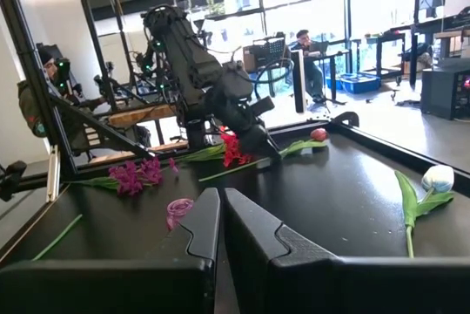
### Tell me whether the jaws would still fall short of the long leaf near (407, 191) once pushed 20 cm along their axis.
yes

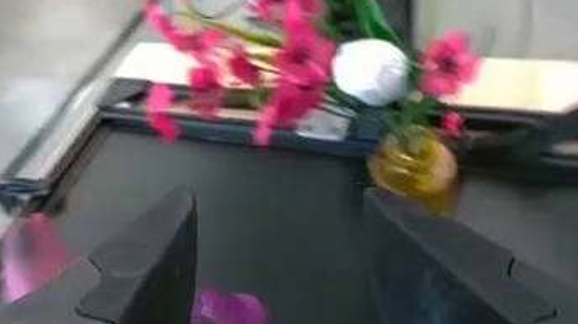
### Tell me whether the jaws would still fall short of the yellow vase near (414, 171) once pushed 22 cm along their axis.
yes

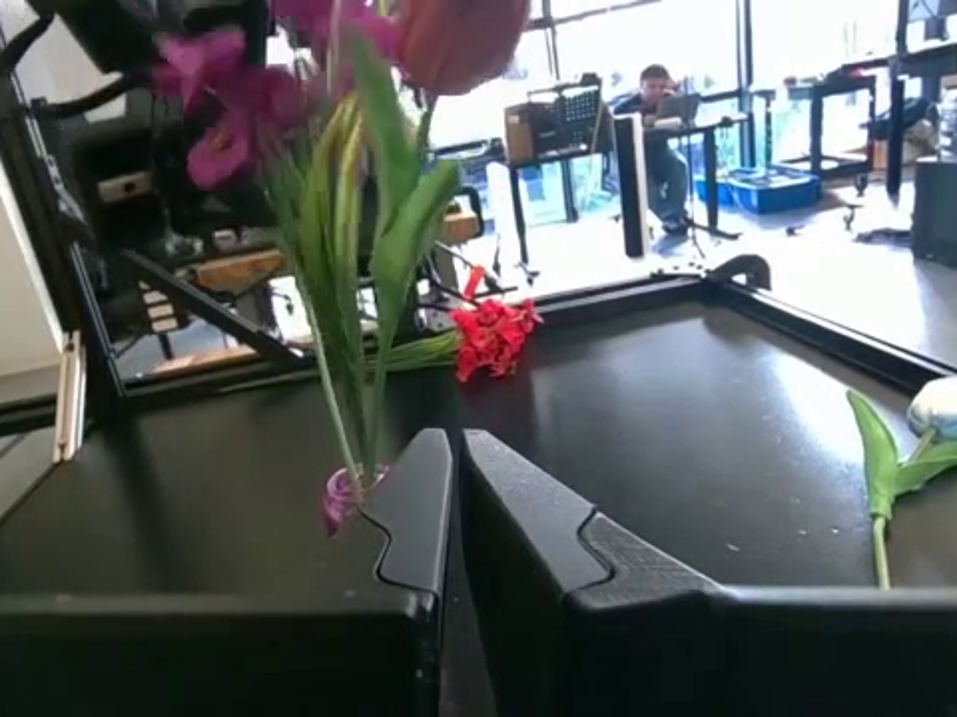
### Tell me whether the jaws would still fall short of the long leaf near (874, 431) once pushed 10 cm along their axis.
yes

